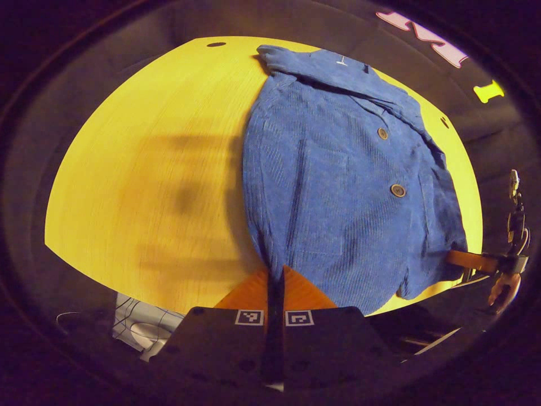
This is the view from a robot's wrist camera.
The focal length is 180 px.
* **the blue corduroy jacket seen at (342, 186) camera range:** 190 mm
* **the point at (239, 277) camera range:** 154 mm
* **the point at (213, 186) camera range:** 178 mm
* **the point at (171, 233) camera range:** 158 mm
